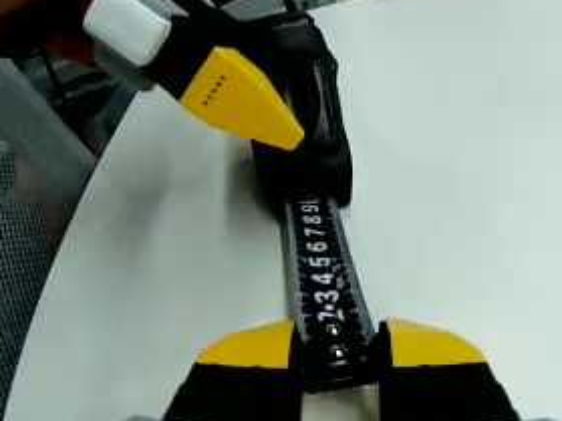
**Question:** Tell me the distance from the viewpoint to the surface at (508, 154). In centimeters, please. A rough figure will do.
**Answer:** 20 centimeters or so.

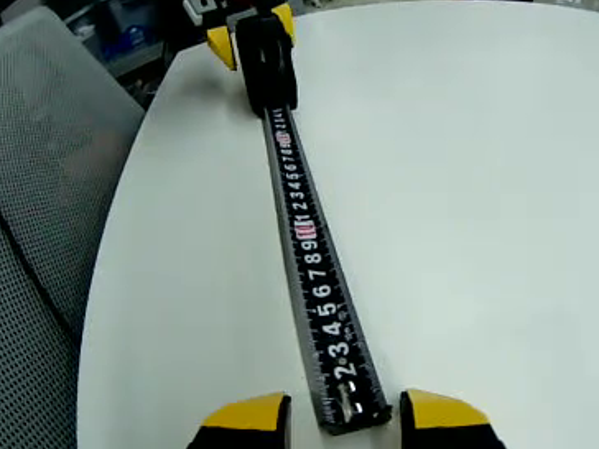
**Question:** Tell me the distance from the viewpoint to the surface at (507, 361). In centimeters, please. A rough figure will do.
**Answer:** 12 centimeters or so.

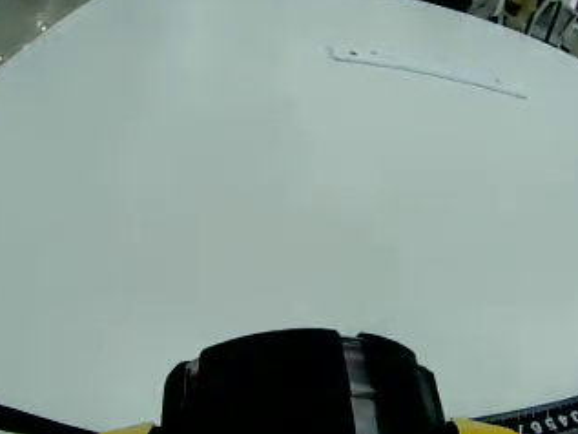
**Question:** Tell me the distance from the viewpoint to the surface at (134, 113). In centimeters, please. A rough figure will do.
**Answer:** 31 centimeters or so.

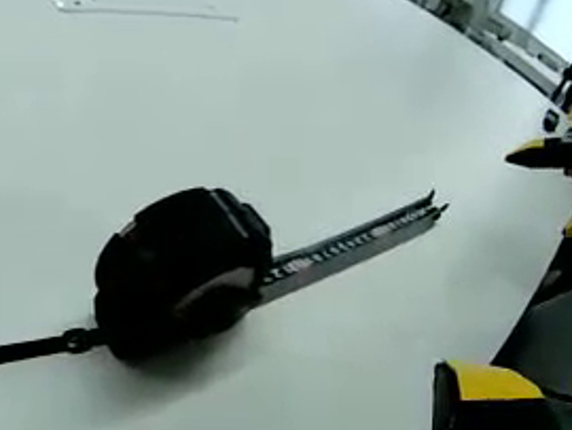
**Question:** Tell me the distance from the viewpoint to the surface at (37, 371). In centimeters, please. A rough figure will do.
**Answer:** 19 centimeters or so.

